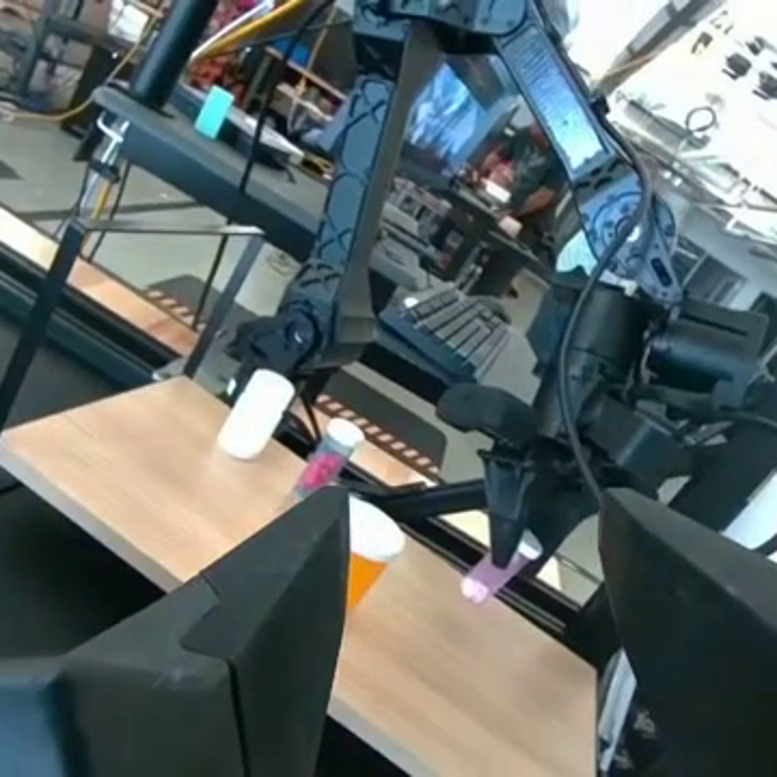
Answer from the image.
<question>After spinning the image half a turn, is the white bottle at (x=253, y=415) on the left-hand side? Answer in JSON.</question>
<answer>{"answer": "no"}</answer>
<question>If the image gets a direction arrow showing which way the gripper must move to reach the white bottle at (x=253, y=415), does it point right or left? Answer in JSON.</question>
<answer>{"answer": "left"}</answer>
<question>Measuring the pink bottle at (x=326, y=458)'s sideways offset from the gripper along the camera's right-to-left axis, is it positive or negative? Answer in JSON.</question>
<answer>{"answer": "positive"}</answer>
